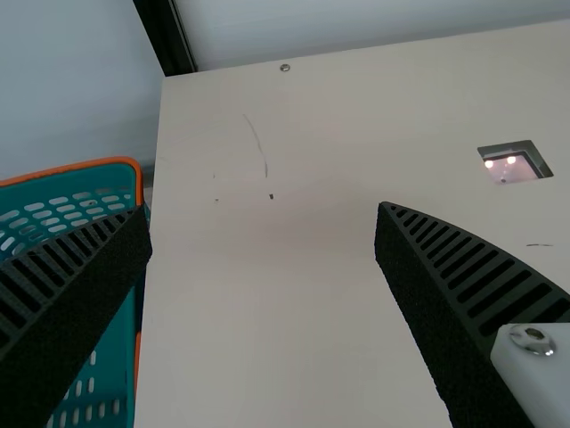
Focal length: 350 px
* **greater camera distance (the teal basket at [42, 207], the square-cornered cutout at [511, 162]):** teal basket
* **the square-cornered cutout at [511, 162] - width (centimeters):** 6.3
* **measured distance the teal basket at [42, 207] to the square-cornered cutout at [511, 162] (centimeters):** 60.7
